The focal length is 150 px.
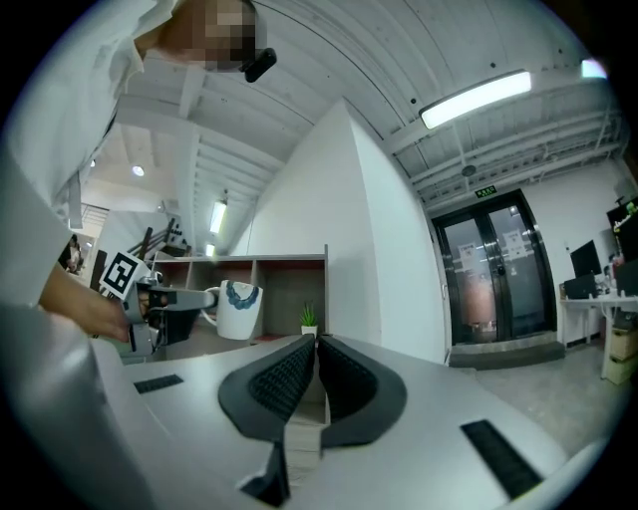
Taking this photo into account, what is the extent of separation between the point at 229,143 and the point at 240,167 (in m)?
0.560

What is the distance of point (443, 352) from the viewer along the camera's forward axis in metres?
1.187

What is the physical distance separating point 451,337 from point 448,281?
0.990 meters

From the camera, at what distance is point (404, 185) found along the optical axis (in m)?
1.320

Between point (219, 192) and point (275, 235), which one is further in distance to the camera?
point (219, 192)

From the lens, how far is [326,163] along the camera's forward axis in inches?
35.68

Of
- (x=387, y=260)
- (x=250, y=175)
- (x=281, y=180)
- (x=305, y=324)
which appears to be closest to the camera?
(x=305, y=324)

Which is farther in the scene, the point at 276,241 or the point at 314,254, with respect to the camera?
the point at 276,241

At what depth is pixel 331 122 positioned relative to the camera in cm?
101.4

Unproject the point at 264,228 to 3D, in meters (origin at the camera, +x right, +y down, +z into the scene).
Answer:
(-0.619, -0.332, 1.603)

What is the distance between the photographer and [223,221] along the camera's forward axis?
299.7 centimetres

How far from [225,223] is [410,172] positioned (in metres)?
3.724

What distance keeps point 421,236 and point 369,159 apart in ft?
2.703

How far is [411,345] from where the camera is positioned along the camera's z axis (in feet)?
1.937

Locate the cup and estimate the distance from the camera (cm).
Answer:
(236, 309), 21.7 cm

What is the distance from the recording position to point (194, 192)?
2.056 meters

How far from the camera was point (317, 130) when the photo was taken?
118.7 cm

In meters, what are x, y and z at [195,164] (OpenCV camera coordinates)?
(-1.746, -1.316, 1.550)
